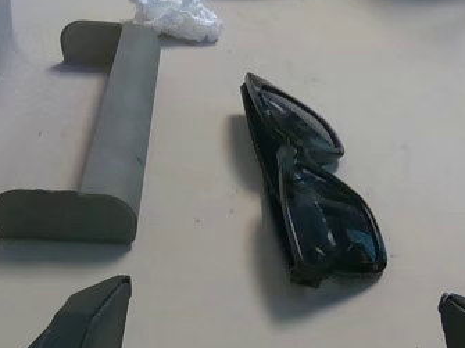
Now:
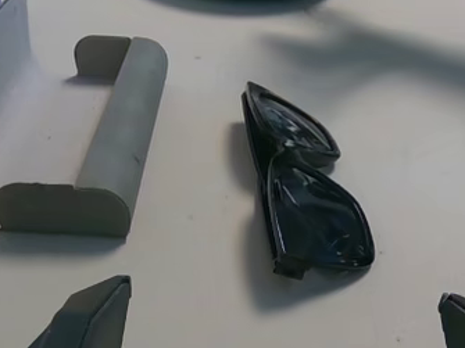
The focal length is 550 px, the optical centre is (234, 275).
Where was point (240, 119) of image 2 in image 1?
[240, 114]
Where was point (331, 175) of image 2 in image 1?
[336, 174]
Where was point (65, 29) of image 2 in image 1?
[49, 10]
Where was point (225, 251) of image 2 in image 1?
[235, 257]
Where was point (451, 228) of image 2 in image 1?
[458, 228]
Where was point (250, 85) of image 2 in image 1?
[250, 77]
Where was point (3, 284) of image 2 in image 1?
[6, 298]
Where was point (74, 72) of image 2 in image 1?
[60, 59]
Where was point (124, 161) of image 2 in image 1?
[127, 163]
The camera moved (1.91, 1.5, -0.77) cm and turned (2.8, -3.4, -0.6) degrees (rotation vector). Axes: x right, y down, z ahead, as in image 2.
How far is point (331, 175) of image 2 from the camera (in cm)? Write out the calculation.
Match in image 1: (336, 174)
Lens distortion: small
Corrected for the turn = (336, 174) rotated by (-2.8, 3.4, 0.6) degrees = (370, 202)
Disparity in x = 370 - 331 = 39 px
Pixels from centre = 370 - 234 = 136 px
Depth = (focal length * move right - pixels from centre * move ahead) / disparity = (550 * 1.91 - 136 * (-0.77)) / 39 = (1050.5 - (-104.72)) / 39 = 1155.22 / 39 = 29.6 cm
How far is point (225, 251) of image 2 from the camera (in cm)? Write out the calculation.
Match in image 1: (235, 257)
Lens distortion: small
Corrected for the turn = (235, 257) rotated by (-2.8, 3.4, 0.6) degrees = (268, 284)
Disparity in x = 268 - 225 = 43 px
Pixels from centre = 268 - 234 = 34 px
Depth = (focal length * move right - pixels from centre * move ahead) / disparity = (550 * 1.91 - 34 * (-0.77)) / 43 = (1050.5 - (-26.18)) / 43 = 1076.68 / 43 = 25.0 cm
